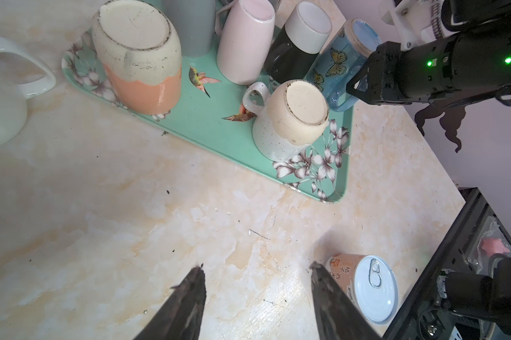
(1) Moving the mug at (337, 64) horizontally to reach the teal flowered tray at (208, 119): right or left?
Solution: left
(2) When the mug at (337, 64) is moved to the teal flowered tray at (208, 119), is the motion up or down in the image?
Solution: down
